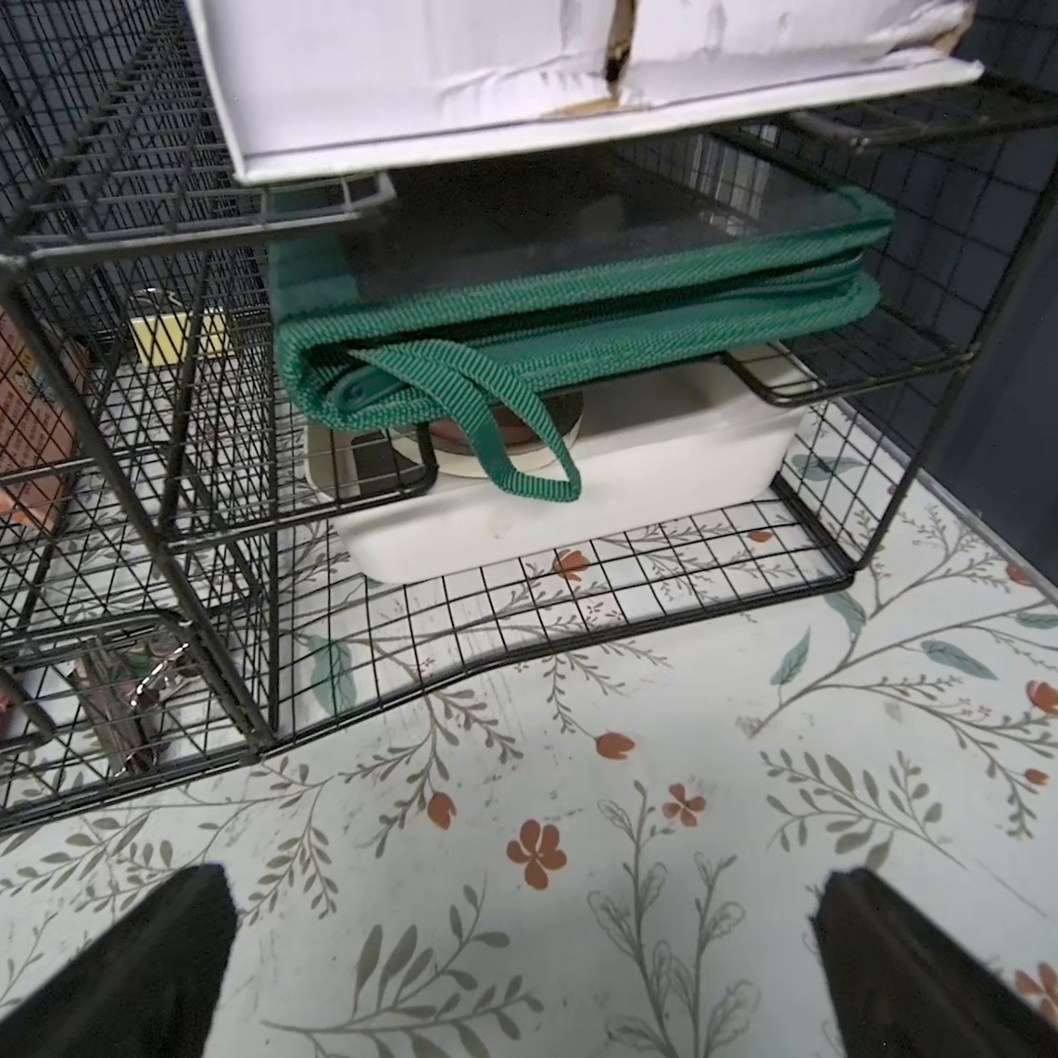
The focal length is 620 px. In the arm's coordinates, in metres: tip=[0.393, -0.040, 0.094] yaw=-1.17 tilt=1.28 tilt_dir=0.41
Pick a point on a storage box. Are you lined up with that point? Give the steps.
Storage box: at (350, 86)
Spot straight below the gripper: (545, 1036)
Error right in the image ≈ -0.034 m
Error up in the image ≈ 0.107 m
Image right, in the arm's axes = (cos(yaw), sin(yaw)) = (cos(-1.17), sin(-1.17)) = (0.390, -0.921)
Image up, in the arm's axes = (-sin(yaw), cos(yaw)) = (0.921, 0.390)
Move = error right × image right + error up × image up = -0.034 × (0.390, -0.921) + 0.107 × (0.921, 0.390) = (0.085, 0.073) m
Target = tip + move = (0.393, -0.040) + (0.085, 0.073) = (0.478, 0.033) m
Length of the move = √(0.085² + 0.073²) = 0.112 m
Lined up (within 0.02 m)? 0.112 ≥ 0.02, so no
